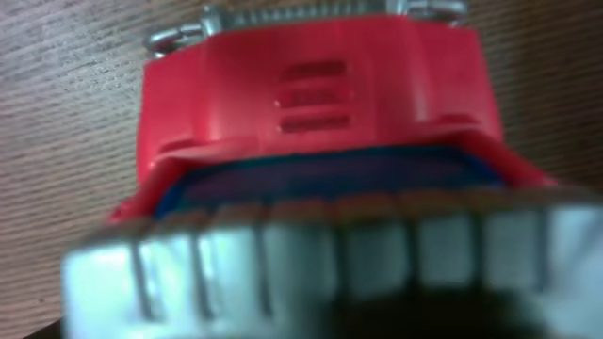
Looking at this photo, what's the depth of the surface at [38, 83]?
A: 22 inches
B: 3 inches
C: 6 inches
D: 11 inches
B
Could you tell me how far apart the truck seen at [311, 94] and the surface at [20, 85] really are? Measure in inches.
3 inches
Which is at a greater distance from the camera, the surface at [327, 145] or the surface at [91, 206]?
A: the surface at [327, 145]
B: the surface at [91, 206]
B
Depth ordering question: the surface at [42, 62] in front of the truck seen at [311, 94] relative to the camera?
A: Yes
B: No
B
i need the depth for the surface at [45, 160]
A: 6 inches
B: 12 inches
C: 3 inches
C
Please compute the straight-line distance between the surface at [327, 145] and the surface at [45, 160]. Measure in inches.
4 inches
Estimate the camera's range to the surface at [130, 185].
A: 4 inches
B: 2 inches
A
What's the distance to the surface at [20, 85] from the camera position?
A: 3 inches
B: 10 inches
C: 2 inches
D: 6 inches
A
